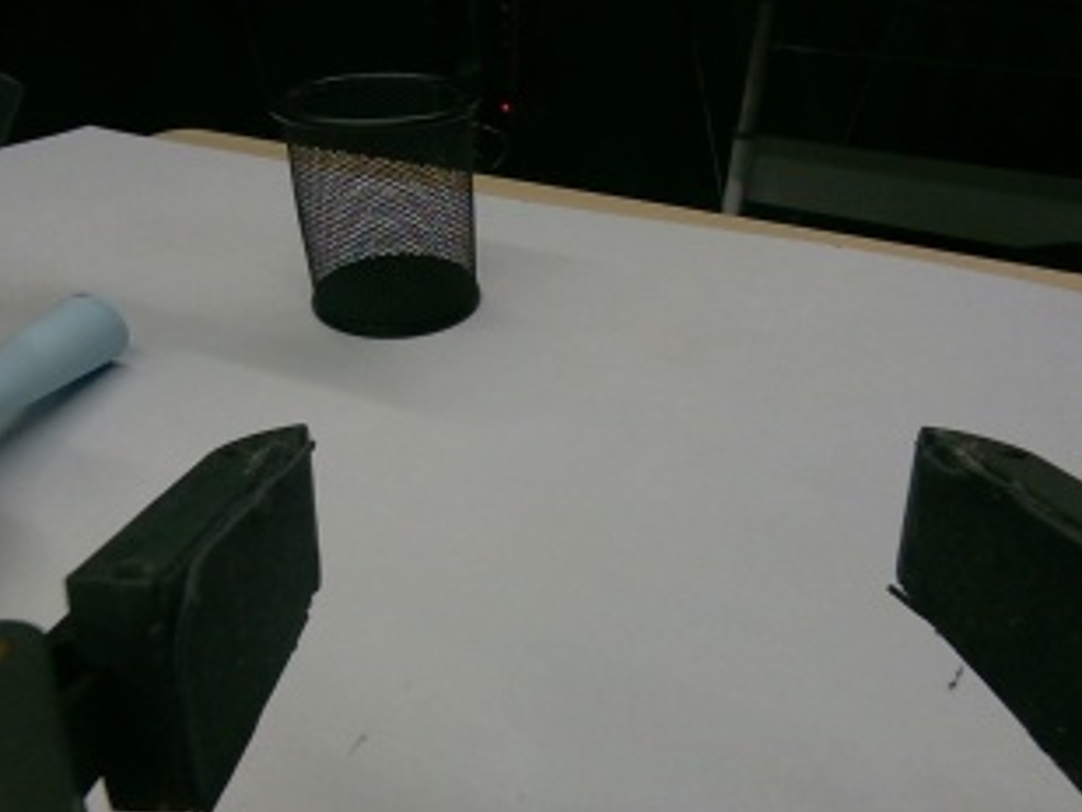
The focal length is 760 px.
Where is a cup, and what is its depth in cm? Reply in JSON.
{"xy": [379, 127], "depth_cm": 29.6}
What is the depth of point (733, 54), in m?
1.698
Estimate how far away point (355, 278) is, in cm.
33.6
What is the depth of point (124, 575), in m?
0.063
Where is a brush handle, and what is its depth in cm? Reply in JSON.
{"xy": [64, 344], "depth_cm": 29.2}
